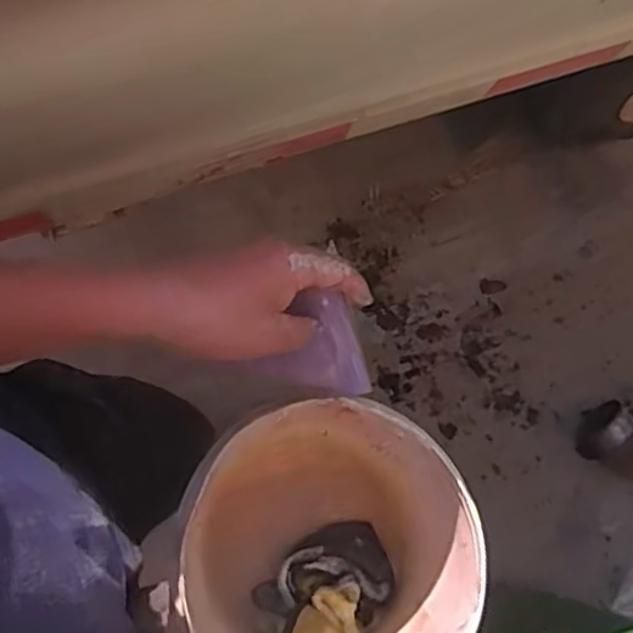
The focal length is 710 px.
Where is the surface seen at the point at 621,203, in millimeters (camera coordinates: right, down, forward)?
(683, -257, 1610)

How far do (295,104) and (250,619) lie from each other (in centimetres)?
55.6

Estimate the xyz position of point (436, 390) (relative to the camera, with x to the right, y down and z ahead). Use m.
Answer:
(0.247, 0.148, 1.514)

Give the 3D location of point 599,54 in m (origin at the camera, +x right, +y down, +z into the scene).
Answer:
(0.285, -0.266, 0.705)

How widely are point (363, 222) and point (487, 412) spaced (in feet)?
1.60

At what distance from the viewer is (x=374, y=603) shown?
0.82m

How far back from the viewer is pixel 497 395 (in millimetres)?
1529

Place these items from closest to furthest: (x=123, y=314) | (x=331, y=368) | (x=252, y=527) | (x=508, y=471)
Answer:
(x=123, y=314) < (x=331, y=368) < (x=252, y=527) < (x=508, y=471)

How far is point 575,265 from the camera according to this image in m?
1.60

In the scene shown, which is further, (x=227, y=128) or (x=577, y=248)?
(x=577, y=248)

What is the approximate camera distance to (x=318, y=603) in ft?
2.57

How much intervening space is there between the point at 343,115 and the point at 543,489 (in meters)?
1.12

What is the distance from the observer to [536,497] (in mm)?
1517

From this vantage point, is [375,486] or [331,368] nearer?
[331,368]

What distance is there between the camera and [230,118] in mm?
588

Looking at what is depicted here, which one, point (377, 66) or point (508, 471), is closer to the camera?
point (377, 66)

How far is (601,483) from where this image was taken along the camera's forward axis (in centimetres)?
152.1

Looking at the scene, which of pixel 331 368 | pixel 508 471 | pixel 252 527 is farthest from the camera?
pixel 508 471

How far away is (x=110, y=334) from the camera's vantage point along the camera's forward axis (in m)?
0.47

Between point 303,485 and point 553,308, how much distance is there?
2.959 feet

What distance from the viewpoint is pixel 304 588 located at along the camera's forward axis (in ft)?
2.65

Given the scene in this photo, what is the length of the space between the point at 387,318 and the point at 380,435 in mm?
817

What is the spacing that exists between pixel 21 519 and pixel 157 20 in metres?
0.29
